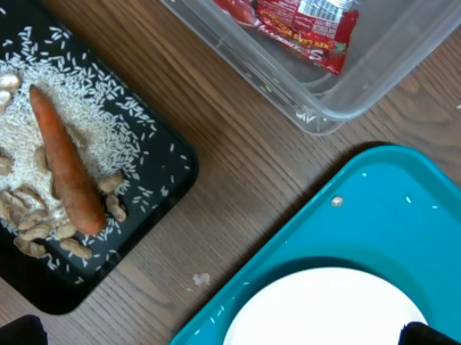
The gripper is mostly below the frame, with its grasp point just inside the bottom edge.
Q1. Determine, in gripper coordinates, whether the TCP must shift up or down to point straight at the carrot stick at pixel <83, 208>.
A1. down

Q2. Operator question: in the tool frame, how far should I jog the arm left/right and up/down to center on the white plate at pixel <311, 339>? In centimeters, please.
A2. right: 7.9 cm / down: 18.3 cm

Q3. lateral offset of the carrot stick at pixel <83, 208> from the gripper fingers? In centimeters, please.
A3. left: 11.4 cm

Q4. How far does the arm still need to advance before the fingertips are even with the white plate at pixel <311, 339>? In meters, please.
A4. 0.176 m

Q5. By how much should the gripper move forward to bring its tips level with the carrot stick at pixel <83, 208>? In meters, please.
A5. 0.197 m

